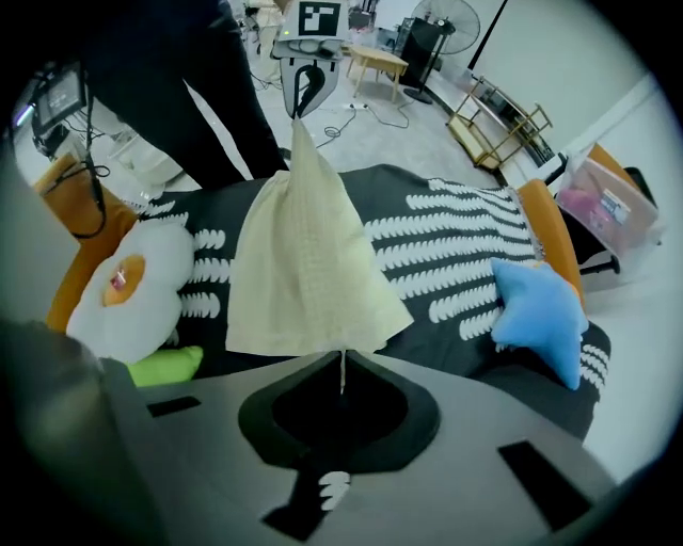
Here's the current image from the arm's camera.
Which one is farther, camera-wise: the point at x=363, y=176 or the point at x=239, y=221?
The point at x=363, y=176.
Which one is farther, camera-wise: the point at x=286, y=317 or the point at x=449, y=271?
The point at x=449, y=271.
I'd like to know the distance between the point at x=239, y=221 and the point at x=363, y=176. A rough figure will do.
About 31 cm.
